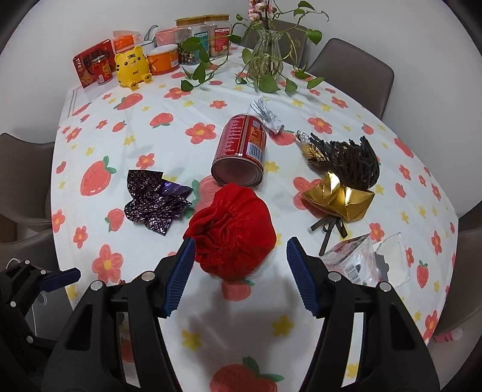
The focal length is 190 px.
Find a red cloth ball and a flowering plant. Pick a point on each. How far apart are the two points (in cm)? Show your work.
Red cloth ball: at (233, 233), depth ≈ 15.4 cm
Flowering plant: at (263, 71), depth ≈ 39.1 cm
Offset in the image plane ≈ 34.8 cm
Depth offset = 39.1 − 15.4 = 23.7 cm
Straight-line distance = √(offset in the image plane² + depth offset²) = √(34.8² + 23.7²) = 42.1 cm
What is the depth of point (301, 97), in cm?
40.0
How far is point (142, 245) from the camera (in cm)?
20.5
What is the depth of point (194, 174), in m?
0.26
